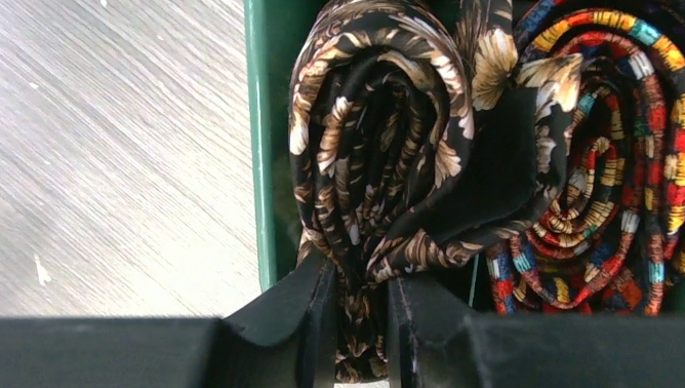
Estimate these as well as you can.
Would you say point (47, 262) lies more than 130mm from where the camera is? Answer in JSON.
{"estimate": true}
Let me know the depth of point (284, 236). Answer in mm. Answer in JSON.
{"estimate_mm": 139}
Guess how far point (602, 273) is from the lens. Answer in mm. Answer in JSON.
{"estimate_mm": 125}
